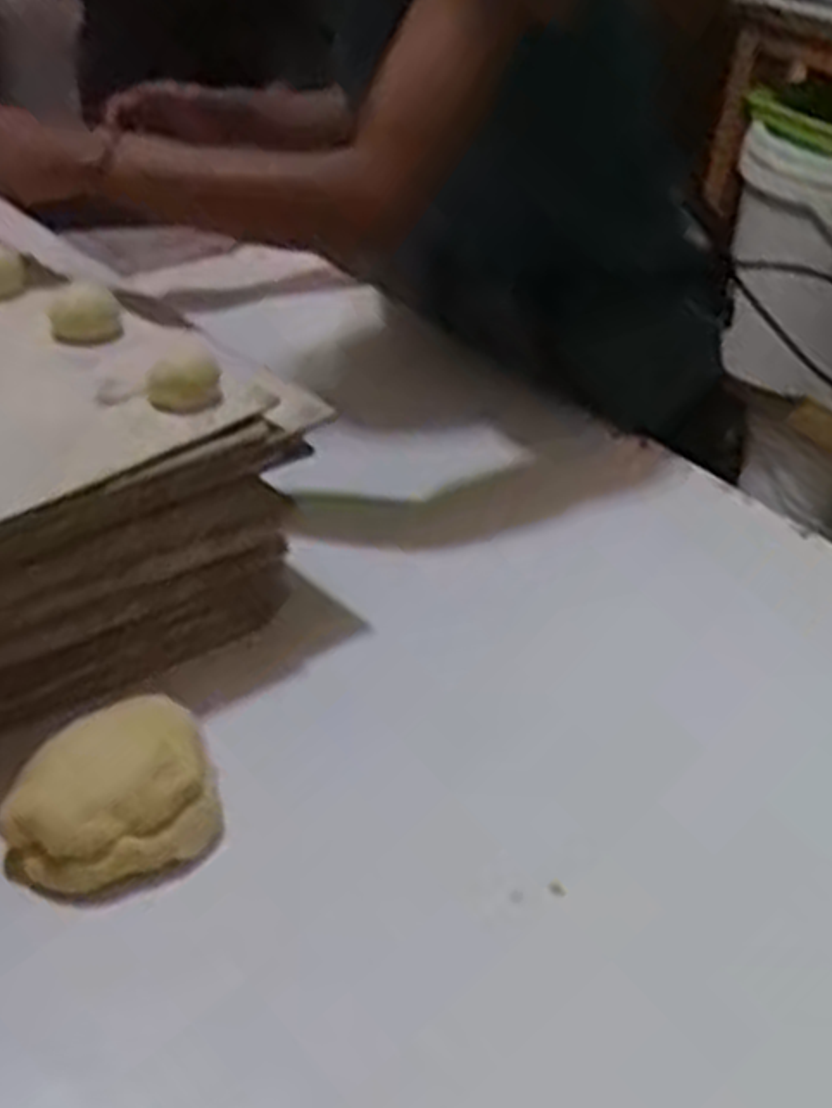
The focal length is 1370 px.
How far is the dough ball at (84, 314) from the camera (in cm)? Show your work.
Opposite edges: (46, 315), (122, 315)
Actual size: about 5.4 cm
Apparent size = 122 - 46 = 76 px
Depth = focal length * actual size / apparent size = 1370 * 5.4 / 76 = 97.3 cm
